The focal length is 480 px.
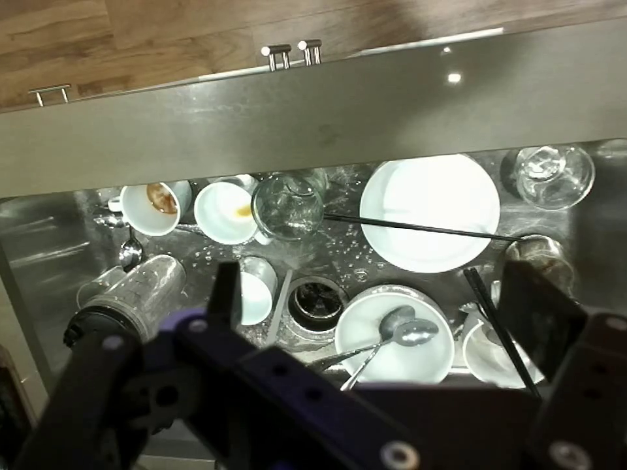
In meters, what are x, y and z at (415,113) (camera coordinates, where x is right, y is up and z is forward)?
(0.090, 0.108, 0.435)

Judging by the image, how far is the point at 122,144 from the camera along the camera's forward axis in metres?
0.495

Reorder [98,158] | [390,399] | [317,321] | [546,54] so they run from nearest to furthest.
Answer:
[390,399]
[546,54]
[98,158]
[317,321]

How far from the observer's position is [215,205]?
0.656 metres

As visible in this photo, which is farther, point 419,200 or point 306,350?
point 306,350

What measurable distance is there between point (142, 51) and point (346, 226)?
106.7 cm

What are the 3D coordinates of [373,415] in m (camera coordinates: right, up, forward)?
(0.010, -0.029, 0.078)

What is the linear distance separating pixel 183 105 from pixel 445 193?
0.319m

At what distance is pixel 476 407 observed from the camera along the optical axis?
0.305ft

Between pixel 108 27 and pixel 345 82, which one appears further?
pixel 108 27

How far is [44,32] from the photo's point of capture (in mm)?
1433

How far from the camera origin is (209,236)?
0.664 metres

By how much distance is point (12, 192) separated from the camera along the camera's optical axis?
538 millimetres

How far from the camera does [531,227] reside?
0.615 metres

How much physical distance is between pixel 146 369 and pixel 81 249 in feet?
2.314

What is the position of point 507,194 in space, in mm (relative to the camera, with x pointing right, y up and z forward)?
(237, 50, 606)

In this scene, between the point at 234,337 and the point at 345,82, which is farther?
the point at 345,82

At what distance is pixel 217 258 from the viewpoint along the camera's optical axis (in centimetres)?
73.4

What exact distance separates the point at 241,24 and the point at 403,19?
437 millimetres

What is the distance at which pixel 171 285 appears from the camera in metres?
0.720

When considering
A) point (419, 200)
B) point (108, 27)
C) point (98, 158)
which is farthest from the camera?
point (108, 27)

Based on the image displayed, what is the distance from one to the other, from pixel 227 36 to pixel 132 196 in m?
0.844
